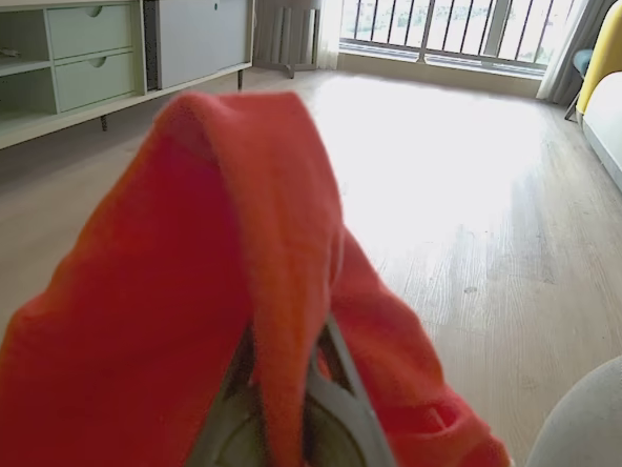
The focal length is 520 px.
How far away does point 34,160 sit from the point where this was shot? Around 1.69 meters.
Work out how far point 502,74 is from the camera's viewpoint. Around 3.47 meters.
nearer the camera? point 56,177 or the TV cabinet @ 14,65 The TV cabinet @ 14,65.
